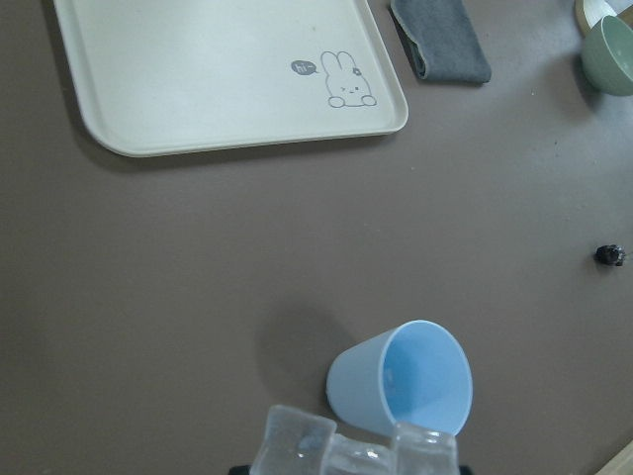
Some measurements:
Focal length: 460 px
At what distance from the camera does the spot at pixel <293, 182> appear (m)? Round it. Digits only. 0.39
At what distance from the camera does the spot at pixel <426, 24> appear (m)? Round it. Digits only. 0.54
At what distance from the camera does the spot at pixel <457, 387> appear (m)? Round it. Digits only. 0.31
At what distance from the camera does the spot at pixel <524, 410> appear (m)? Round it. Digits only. 0.44
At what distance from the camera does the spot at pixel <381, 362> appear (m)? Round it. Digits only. 0.28
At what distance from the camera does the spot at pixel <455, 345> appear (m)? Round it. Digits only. 0.31
